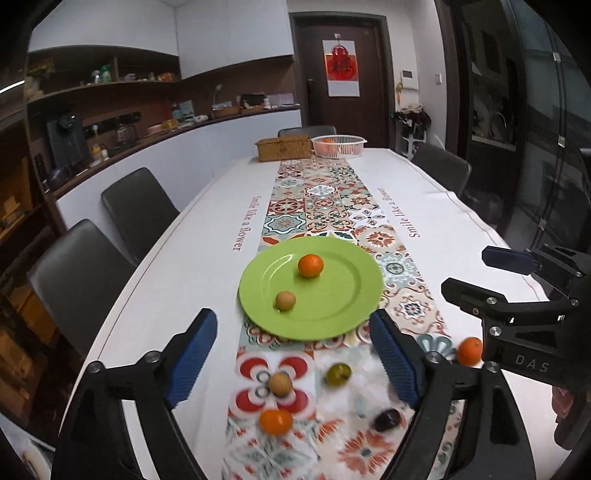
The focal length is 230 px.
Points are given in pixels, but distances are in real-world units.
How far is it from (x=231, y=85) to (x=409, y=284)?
2.280m

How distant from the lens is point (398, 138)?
1.947 m

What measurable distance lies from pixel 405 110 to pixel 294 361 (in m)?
2.282

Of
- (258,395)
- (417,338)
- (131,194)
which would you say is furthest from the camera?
(131,194)

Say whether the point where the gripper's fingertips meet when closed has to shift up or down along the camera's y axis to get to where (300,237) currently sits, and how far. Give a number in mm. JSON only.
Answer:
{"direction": "up", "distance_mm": 63}

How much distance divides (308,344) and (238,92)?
2275 mm

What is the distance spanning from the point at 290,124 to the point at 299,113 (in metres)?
0.124

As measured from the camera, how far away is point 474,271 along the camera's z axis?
323mm

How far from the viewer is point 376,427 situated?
0.539ft

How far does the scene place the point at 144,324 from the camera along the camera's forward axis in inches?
12.30

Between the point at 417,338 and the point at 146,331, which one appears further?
the point at 146,331

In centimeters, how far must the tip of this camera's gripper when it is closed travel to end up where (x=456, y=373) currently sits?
9.5

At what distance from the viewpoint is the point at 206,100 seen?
5.824 ft

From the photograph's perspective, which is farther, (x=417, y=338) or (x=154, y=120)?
(x=154, y=120)

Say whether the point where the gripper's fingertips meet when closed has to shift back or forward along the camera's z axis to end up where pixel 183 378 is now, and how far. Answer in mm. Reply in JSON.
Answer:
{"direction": "back", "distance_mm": 59}

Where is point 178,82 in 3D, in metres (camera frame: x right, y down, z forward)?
(-1.056, -1.555, 1.473)

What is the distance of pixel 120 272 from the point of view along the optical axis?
2.185ft

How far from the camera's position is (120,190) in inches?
31.39

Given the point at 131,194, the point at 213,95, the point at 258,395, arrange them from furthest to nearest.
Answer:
1. the point at 213,95
2. the point at 131,194
3. the point at 258,395

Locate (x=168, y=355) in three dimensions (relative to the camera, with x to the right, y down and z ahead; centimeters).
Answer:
(-5.0, 4.2, 7.5)

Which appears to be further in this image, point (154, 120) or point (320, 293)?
point (154, 120)

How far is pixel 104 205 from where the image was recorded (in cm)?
72.1

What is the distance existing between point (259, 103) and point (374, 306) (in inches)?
82.57

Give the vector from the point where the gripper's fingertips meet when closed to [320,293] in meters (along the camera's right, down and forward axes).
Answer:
(0.041, 0.029, 0.203)

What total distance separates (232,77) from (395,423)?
2.454 metres

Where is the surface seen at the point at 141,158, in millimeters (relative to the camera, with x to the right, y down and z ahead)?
(-845, -516, 981)

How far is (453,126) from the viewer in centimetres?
131.2
